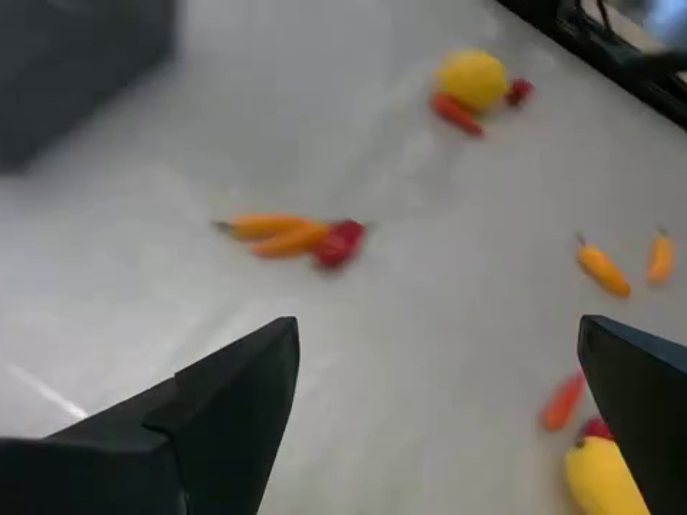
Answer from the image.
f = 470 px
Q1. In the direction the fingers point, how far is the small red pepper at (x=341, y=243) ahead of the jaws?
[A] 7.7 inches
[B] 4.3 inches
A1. A

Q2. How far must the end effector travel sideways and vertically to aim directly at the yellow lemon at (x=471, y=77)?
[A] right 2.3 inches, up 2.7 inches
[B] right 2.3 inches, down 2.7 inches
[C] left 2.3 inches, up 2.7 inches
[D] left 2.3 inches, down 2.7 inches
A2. A

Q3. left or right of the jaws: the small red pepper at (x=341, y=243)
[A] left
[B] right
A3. A

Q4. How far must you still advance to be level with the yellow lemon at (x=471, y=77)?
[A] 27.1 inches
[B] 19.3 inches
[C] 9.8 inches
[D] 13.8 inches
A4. D

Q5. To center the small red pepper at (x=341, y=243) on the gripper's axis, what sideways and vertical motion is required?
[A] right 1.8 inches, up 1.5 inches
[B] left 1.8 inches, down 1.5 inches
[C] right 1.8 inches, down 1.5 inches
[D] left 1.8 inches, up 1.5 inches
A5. B

